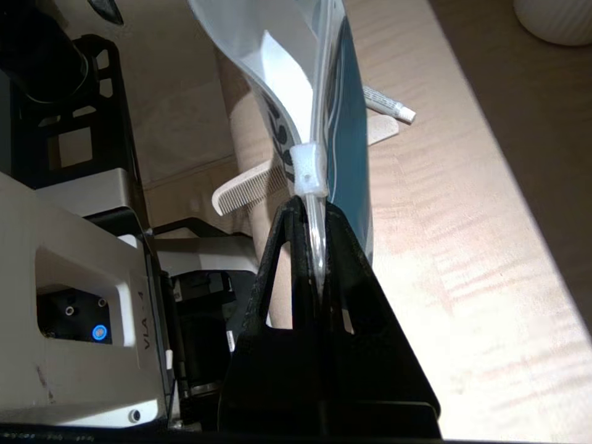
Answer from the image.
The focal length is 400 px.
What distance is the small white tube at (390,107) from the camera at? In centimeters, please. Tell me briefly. The small white tube at (390,107) has a depth from the camera of 32.9 cm.
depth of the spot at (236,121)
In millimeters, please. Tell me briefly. Measured from the camera, the spot at (236,121) is 361 mm away.
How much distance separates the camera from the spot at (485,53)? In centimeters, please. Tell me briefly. From the viewpoint of this photo, the spot at (485,53) is 34.8 cm away.
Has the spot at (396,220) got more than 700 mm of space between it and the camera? No.
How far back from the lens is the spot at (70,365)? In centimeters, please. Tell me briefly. The distance from the camera to the spot at (70,365) is 25.2 cm.
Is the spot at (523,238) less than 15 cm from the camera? No.
